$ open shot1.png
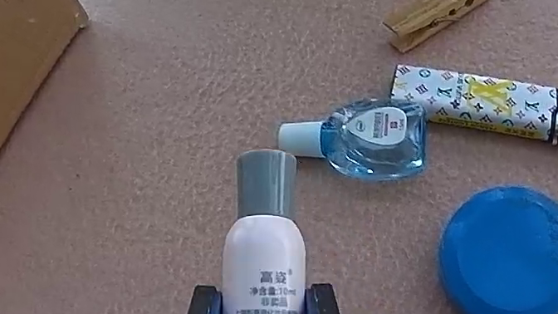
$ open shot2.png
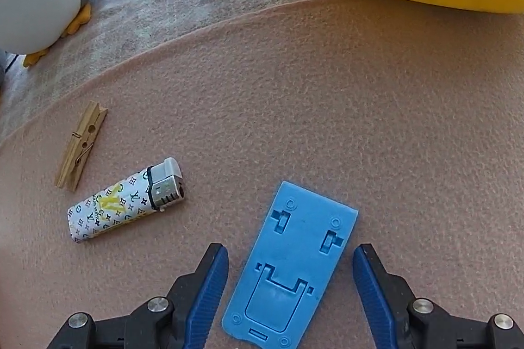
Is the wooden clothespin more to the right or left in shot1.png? right
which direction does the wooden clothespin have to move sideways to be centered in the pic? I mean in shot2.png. right
